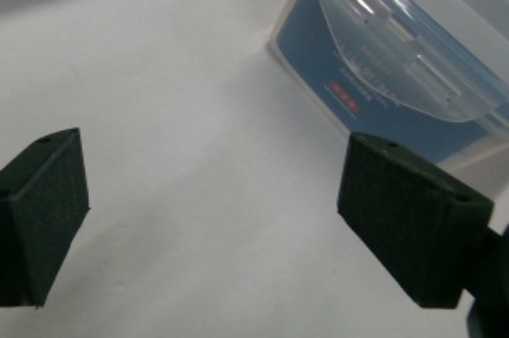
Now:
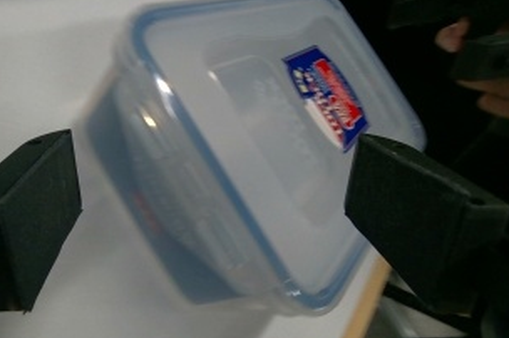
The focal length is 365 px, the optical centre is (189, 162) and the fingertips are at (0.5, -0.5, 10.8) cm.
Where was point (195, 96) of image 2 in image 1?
out of view
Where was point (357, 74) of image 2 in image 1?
out of view
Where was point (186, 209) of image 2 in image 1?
[394, 62]
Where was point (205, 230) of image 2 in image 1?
[415, 72]
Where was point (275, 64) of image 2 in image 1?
out of view
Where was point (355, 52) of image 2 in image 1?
out of view
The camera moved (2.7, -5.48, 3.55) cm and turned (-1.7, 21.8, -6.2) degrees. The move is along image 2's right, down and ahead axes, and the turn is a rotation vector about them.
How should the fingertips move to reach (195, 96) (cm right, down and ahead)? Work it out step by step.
In image 1: out of view, so can't triangulate
Depth by eye ≈ 12.0 cm
Right of the camera = (x - centre x) × depth / focal length = (195 - 189) × 12.0 / 365 = 0.2 cm
Down from the camera = (y - centre y) × depth / focal length = (96 - 162) × 12.0 / 365 = -2.2 cm
Offset = (right, down, depth) - fingertips = (0.2, -2.2, 12.0) - (0.5, -0.5, 10.8) = (-0.3, -1.7, 1.2) cm
Between the fingers? no
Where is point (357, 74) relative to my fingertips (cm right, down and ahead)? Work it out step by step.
In image 1: out of view, so can't triangulate
Depth by eye ≈ 21.0 cm
Right of the camera = (x - centre x) × depth / focal length = (357 - 189) × 21.0 / 365 = 9.7 cm
Down from the camera = (y - centre y) × depth / focal length = (74 - 162) × 21.0 / 365 = -5.1 cm
Offset = (right, down, depth) - fingertips = (9.7, -5.1, 21.0) - (0.5, -0.5, 10.8) = (9.2, -4.6, 10.2) cm
Between the fingers? no
